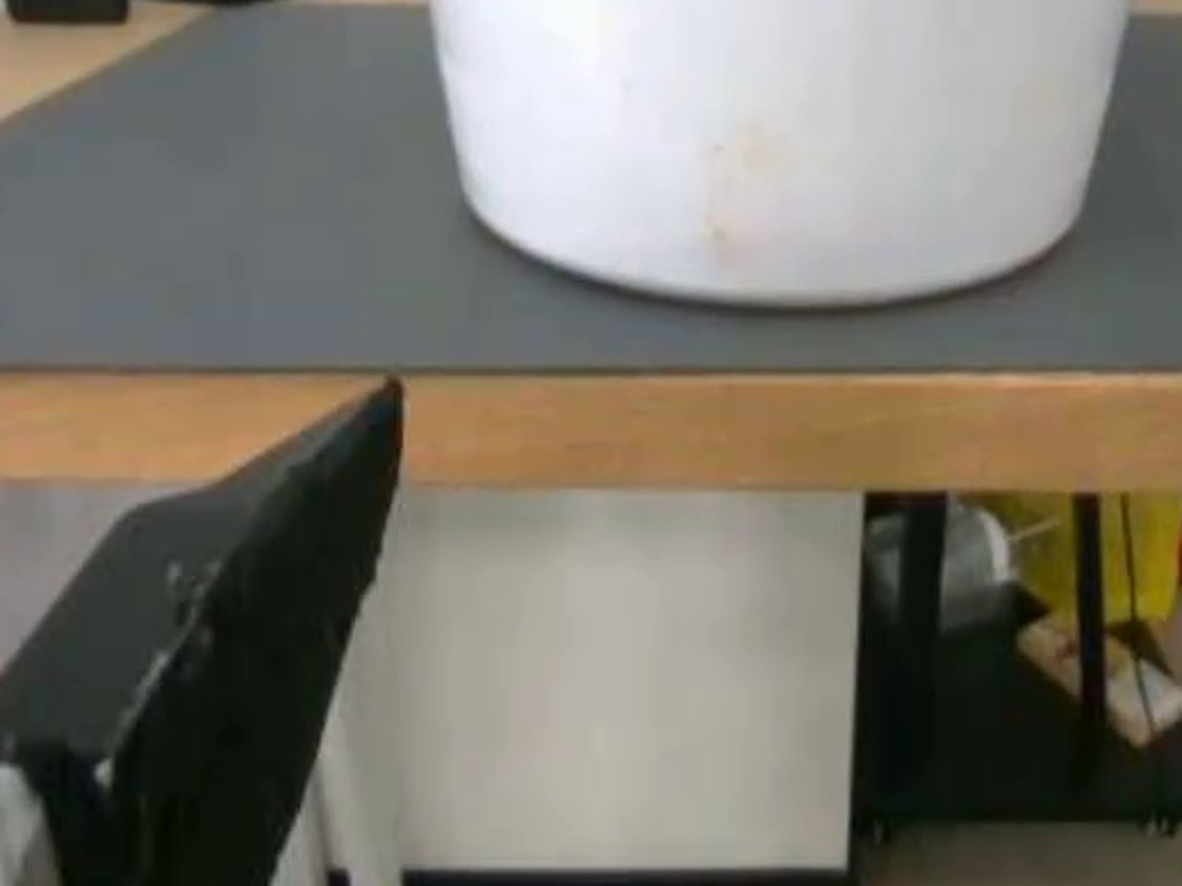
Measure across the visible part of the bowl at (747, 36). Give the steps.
True span ~ 18.7 cm
Edge pixels: (433, 36), (1123, 36)
Span in pixels = 1123 - 433 = 690 px
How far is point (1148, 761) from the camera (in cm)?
132.9
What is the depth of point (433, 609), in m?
1.09
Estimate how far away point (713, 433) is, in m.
0.28
